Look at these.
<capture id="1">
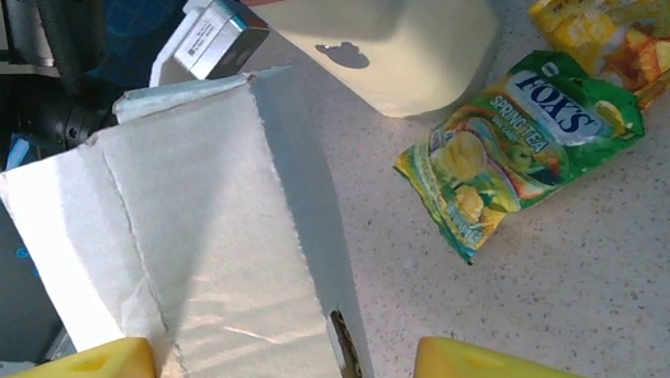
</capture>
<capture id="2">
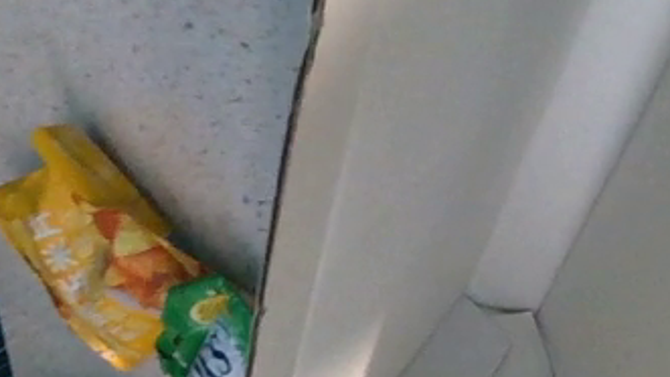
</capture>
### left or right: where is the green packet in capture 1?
Right

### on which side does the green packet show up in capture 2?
Left

